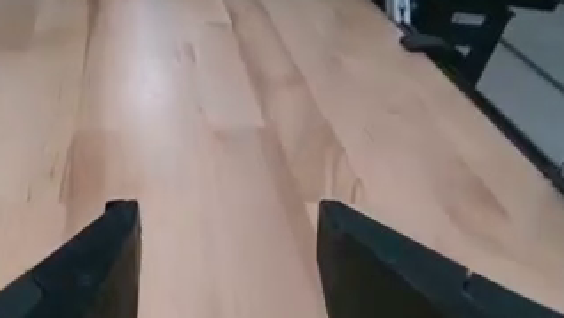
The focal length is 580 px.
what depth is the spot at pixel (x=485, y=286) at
7.7 cm

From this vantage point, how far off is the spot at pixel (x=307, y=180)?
37.9 cm

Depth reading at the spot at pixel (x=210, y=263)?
29.7 cm

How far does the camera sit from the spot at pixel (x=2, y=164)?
31.6 cm

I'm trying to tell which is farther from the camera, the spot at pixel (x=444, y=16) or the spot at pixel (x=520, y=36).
the spot at pixel (x=520, y=36)

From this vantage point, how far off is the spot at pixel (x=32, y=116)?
36.1 cm

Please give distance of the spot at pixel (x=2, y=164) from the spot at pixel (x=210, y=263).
13.7 cm

